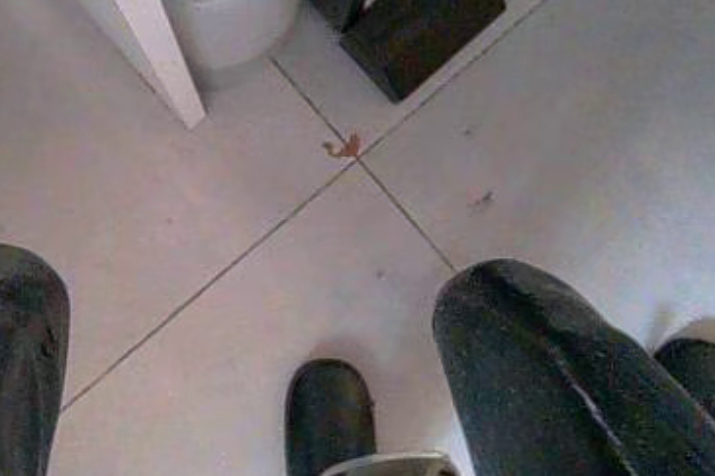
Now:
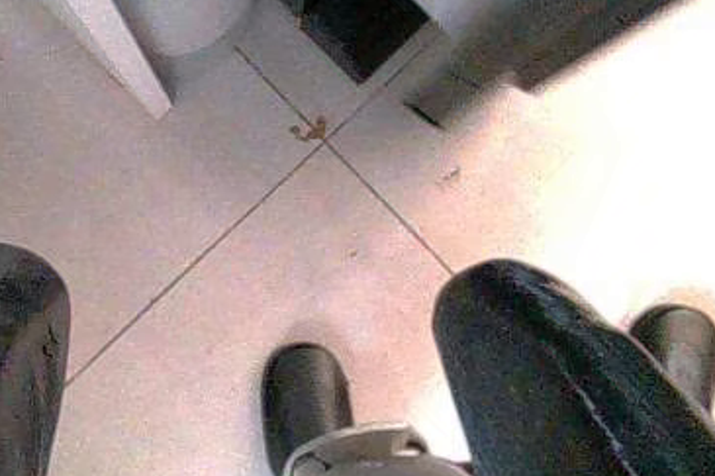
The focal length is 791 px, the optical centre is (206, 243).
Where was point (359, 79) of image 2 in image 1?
[395, 98]
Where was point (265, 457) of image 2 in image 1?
[286, 472]
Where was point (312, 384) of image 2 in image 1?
[336, 403]
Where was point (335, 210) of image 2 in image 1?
[365, 229]
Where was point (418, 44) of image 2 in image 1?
[457, 65]
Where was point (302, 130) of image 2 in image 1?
[336, 146]
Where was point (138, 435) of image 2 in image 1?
[156, 444]
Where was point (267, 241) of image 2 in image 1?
[295, 257]
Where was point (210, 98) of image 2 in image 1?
[245, 110]
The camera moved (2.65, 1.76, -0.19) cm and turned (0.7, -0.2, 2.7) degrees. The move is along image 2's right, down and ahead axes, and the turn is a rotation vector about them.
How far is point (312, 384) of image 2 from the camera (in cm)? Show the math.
In image 1: (336, 403)
Lens distortion: small
With the camera's turn undone = (336, 403) rotated by (-0.7, 0.2, -2.7) degrees = (347, 407)
Shift in x = 347 - 312 = 35 px
Pixels from centre = 347 - 206 = 141 px
Depth = (focal length * move right - pixels from centre * move ahead) / shift = (791 * 2.65 - 141 * (-0.19)) / 35 = (2096.15 - (-26.79)) / 35 = 2122.94 / 35 = 60.7 cm
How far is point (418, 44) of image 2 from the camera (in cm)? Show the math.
In image 1: (457, 65)
Lens distortion: small
With the camera's turn undone = (457, 65) rotated by (-0.7, 0.2, -2.7) degrees = (451, 63)
Shift in x = 451 - 418 = 33 px
Pixels from centre = 451 - 206 = 245 px
Depth = (focal length * move right - pixels from centre * move ahead) / shift = (791 * 2.65 - 245 * (-0.19)) / 33 = (2096.15 - (-46.55)) / 33 = 2142.7 / 33 = 64.9 cm
